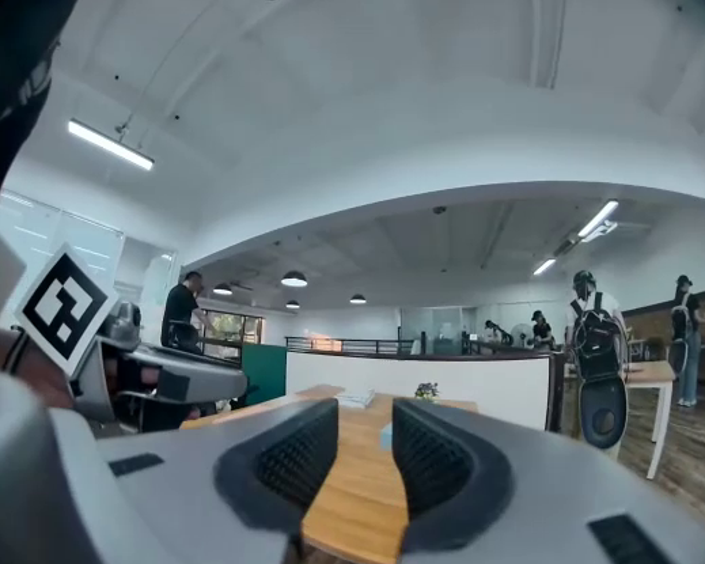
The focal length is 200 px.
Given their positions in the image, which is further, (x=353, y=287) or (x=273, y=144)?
(x=353, y=287)

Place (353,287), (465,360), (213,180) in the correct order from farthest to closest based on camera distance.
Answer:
(353,287) → (213,180) → (465,360)

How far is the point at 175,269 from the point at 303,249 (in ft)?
10.856

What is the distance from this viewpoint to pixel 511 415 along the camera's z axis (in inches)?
31.29

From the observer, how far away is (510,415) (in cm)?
79.9

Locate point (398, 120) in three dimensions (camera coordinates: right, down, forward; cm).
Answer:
(44.1, -162.5, 172.9)

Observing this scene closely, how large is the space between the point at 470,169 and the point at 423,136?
58.4cm

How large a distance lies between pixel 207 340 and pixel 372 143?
2.927 metres

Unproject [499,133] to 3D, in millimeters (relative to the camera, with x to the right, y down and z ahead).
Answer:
(1192, -1257, 1259)

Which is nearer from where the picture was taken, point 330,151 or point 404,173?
point 404,173

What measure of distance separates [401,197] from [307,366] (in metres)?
1.459

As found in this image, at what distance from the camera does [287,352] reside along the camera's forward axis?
1.542 meters

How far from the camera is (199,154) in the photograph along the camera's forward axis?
2.591 meters

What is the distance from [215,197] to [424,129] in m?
3.397

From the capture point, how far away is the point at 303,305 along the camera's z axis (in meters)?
7.819

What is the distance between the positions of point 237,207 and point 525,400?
357.2 cm

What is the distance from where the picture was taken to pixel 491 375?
910mm

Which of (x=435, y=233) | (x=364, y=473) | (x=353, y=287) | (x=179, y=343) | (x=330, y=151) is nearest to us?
(x=364, y=473)

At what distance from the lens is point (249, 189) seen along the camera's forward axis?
2.575 meters

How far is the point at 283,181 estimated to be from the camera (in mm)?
2237

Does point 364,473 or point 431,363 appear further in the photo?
point 431,363

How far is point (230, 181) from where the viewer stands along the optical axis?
2952 millimetres

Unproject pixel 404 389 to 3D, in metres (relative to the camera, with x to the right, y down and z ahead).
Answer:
(0.307, 0.643, 1.102)
